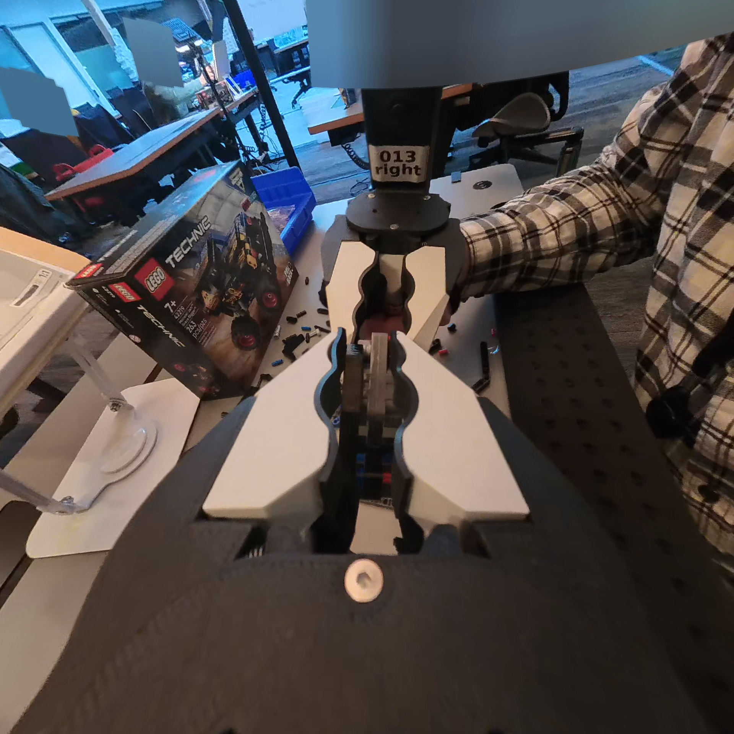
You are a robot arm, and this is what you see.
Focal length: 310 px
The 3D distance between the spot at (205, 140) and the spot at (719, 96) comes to 10 ft.
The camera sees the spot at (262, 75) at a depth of 4 ft.
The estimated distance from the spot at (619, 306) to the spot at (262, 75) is 6 ft.
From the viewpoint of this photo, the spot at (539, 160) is 6 ft away.
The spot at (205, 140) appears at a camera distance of 8 ft.
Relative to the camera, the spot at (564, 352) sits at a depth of 1 ft.
